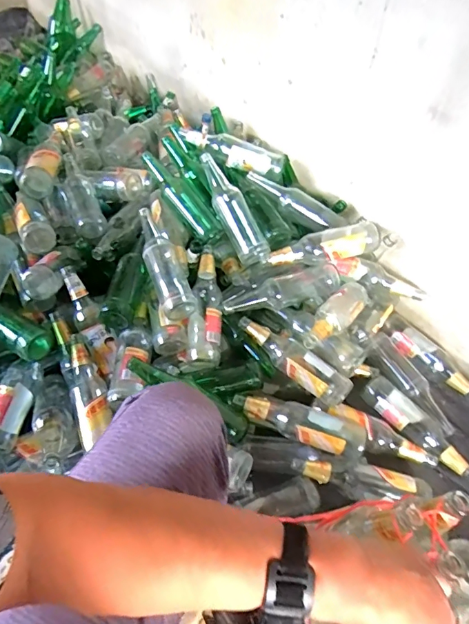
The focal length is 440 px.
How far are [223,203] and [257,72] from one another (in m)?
0.442

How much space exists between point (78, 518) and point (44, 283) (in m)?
0.669

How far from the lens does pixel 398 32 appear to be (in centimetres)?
78.4

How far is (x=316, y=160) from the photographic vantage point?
1.129 meters

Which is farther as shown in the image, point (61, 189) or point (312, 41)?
point (61, 189)

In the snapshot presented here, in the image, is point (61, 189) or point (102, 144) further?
point (102, 144)

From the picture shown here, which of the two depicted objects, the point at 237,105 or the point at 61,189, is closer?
the point at 61,189

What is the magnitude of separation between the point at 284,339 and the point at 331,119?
1.733 ft

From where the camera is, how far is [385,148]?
36.93 inches

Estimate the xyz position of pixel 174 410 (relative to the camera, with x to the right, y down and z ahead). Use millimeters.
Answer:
(-60, 98, 442)

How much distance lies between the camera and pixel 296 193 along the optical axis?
1.046 m

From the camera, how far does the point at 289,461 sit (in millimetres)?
871

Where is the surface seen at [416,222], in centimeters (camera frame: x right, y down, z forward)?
(40.3, -19.9, 97.7)

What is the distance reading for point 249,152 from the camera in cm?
109.7

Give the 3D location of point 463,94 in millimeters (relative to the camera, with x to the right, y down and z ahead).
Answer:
(390, -370, 753)

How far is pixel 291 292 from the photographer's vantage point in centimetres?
102.3

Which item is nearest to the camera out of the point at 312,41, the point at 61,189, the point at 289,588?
the point at 289,588

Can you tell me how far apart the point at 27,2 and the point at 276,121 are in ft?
5.275

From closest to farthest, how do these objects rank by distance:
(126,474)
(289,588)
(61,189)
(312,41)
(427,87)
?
(289,588) < (126,474) < (427,87) < (312,41) < (61,189)

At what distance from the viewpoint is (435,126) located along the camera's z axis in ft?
2.673

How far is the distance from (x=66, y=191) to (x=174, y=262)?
15.27 inches

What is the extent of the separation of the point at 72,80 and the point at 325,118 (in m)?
0.919

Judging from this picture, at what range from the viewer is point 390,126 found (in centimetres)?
90.2
